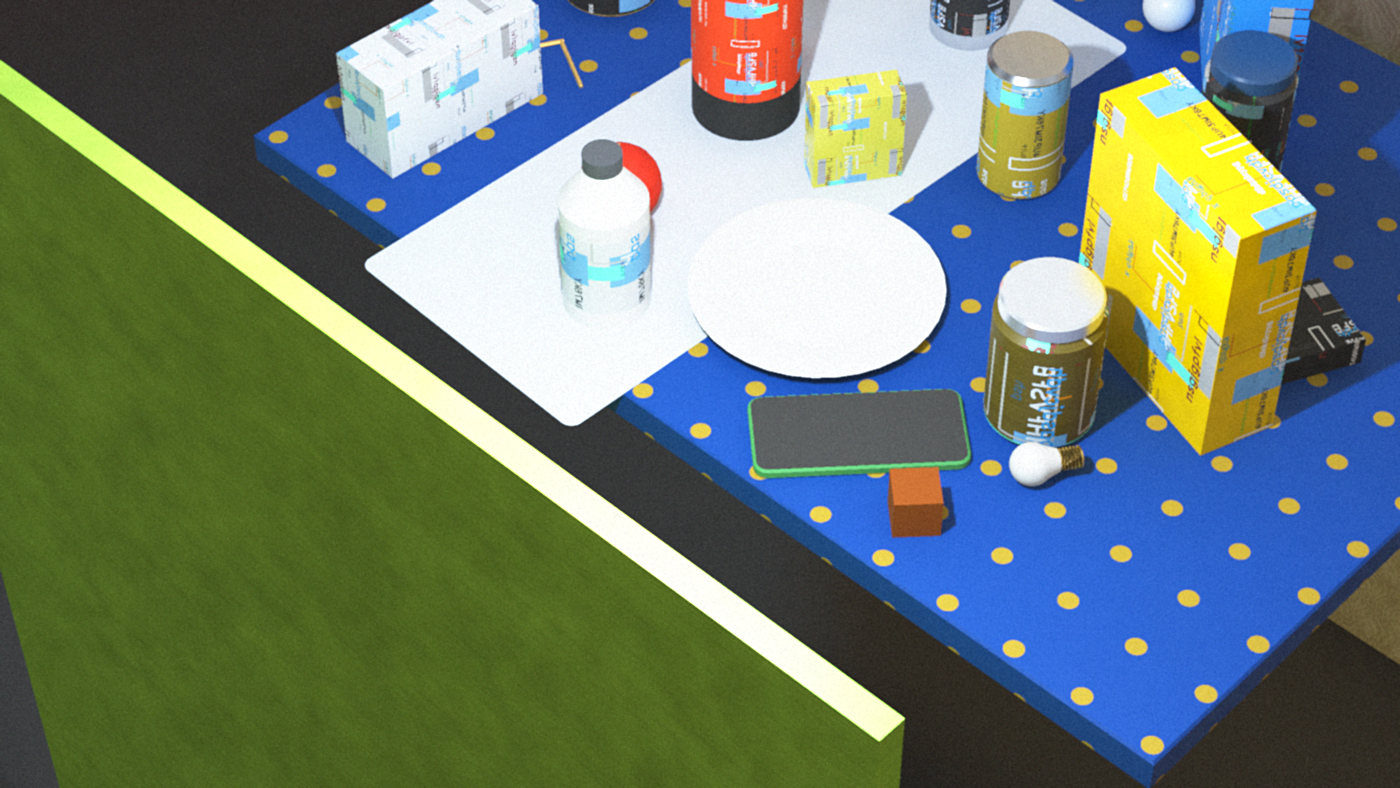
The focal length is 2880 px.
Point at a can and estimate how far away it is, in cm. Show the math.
Location: (1024, 114)
Opposite edges: (1014, 198), (1033, 31)
Size in the image = sqrt((1033 - 1014)**2 + (198 - 31)**2) = 168 px
Real size ~ 13.2 cm
Distance = focal length * real size / size in the image = 2880 * 13.2 / 168 = 226.3 cm
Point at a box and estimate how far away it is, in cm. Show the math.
Location: (438, 78)
Opposite edges: (345, 125), (538, 22)
Size in the image = sqrt((538 - 345)**2 + (125 - 22)**2) = 219 px
Real size ~ 17.4 cm
Distance = focal length * real size / size in the image = 2880 * 17.4 / 219 = 228.8 cm
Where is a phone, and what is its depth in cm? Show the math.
Location: (857, 433)
Opposite edges: (750, 438), (966, 428)
Size in the image = sqrt((966 - 750)**2 + (438 - 428)**2) = 216 px
Real size ~ 15.6 cm
Distance = focal length * real size / size in the image = 2880 * 15.6 / 216 = 208.0 cm
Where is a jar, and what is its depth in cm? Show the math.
Location: (1045, 352)
Opposite edges: (1037, 442), (1056, 258)
Size in the image = sqrt((1056 - 1037)**2 + (442 - 258)**2) = 185 px
Real size ~ 13.3 cm
Distance = focal length * real size / size in the image = 2880 * 13.3 / 185 = 207.0 cm
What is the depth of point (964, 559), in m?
2.001
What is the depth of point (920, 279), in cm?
217.8
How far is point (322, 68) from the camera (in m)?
3.468
